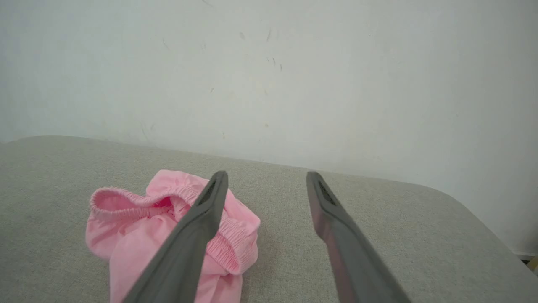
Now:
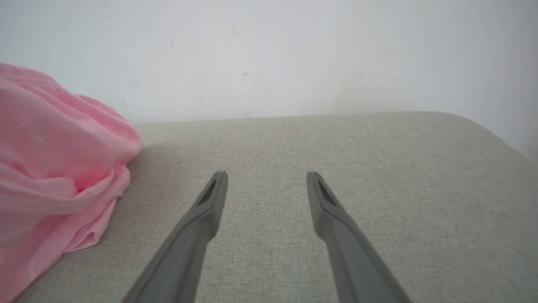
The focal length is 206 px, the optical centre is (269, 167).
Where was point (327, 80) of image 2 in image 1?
[334, 143]
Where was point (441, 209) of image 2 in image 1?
[422, 267]
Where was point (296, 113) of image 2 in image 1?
[303, 165]
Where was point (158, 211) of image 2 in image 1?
hidden
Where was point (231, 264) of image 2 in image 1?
[246, 284]
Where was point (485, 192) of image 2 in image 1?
[459, 260]
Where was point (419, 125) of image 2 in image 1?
[409, 195]
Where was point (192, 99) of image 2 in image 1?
[215, 136]
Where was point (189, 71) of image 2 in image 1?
[220, 114]
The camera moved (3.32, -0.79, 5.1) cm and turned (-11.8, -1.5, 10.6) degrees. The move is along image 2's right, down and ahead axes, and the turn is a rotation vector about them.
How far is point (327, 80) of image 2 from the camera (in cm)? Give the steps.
In image 1: (334, 143)
Lens distortion: small
Without the rotation = (334, 143) rotated by (11.8, 1.5, -10.6) degrees = (334, 85)
Parallax in x = 334 − 327 = 7 px, too small to triangulate
Depth by eye ≈ 47.4 cm
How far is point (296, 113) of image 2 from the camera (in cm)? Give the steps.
In image 1: (303, 165)
Lens distortion: small
Without the rotation = (303, 165) rotated by (11.8, 1.5, -10.6) degrees = (305, 115)
Parallax in x = 305 − 296 = 9 px, too small to triangulate
Depth by eye ≈ 53.4 cm
